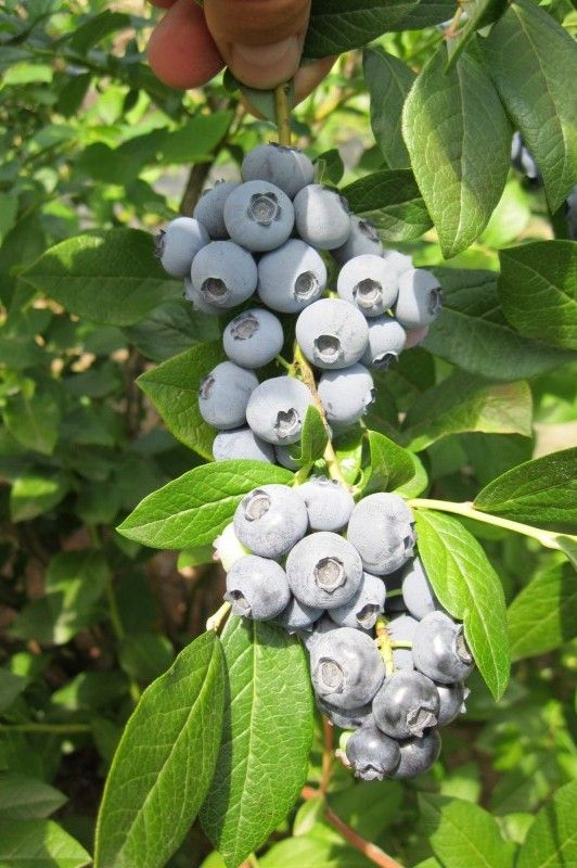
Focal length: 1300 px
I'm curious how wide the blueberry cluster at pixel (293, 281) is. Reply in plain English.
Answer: The estimated width of the blueberry cluster at pixel (293, 281) is 5.1 centimetres.
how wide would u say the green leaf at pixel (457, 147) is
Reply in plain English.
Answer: Measured across, the green leaf at pixel (457, 147) comes to 2.2 centimetres.
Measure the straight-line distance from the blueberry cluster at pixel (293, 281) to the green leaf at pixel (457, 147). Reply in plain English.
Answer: The Euclidean distance from the blueberry cluster at pixel (293, 281) to the green leaf at pixel (457, 147) measures 4.6 centimetres.
